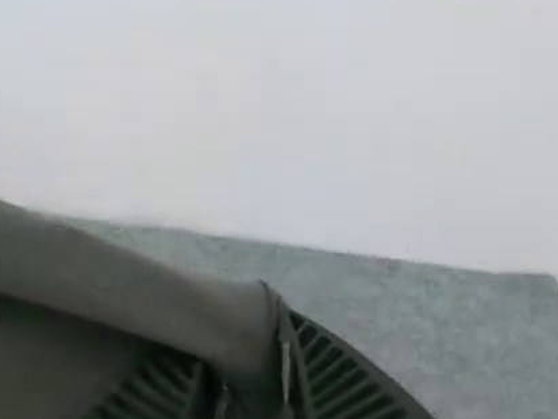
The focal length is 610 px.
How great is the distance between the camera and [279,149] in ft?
1.679

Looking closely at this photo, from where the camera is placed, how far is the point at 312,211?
0.555m

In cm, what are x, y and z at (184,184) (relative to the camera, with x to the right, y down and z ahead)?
(-8.0, -2.1, 52.0)

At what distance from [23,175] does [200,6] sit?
0.656ft

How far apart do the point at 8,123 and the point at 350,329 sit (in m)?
0.301

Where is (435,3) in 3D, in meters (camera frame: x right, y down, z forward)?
(0.117, -0.154, 0.452)

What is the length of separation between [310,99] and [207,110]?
82mm

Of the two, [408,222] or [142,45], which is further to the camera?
[408,222]

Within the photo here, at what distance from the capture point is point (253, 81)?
47.0 cm

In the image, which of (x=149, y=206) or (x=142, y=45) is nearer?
(x=142, y=45)

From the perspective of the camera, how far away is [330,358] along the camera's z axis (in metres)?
0.110

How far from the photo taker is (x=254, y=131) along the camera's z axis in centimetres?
49.8

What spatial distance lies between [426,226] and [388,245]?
0.041 meters

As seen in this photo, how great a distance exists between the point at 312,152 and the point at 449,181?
5.38 inches

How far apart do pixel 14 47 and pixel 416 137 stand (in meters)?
0.321

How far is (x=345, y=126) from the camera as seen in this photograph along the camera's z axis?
50.7 centimetres

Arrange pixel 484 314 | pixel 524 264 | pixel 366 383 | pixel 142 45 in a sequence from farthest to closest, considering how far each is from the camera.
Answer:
pixel 524 264, pixel 484 314, pixel 142 45, pixel 366 383

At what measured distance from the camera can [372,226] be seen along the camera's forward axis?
0.576 meters

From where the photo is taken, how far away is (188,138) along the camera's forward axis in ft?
1.620

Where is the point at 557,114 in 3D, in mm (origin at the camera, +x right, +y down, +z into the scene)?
(244, -84, 528)

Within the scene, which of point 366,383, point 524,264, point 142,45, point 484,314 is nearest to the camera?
point 366,383

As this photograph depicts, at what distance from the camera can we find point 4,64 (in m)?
0.434

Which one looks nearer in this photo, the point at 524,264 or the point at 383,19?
the point at 383,19
